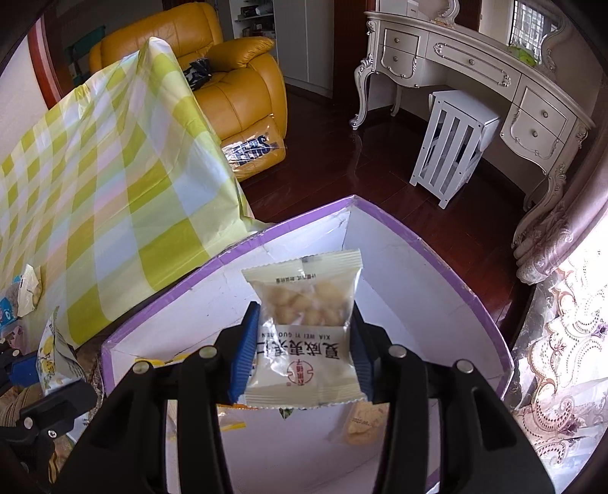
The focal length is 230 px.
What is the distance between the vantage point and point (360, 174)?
109.3cm

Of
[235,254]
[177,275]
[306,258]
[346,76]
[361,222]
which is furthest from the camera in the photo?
[346,76]

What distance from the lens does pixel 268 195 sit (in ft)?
3.352

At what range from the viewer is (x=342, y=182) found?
1061 millimetres

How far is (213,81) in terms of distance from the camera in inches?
33.49

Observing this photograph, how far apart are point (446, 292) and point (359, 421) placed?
159 mm

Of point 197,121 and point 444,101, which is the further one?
point 444,101

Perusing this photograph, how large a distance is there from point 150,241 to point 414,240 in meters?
0.236

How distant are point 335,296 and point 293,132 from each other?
4.670 feet

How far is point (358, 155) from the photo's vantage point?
1182mm

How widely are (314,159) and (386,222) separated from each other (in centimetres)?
105.1

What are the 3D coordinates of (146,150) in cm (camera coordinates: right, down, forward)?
(-20.1, -12.8, 23.1)

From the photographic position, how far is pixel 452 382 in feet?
0.185

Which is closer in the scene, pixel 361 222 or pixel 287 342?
pixel 287 342

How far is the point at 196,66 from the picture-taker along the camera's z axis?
0.855m

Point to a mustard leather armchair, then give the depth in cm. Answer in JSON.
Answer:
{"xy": [235, 84], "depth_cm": 75.6}

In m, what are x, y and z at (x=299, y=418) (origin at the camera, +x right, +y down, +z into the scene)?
(-0.004, 0.186, 0.210)

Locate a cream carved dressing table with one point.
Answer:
(475, 72)

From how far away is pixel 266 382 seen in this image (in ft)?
0.281
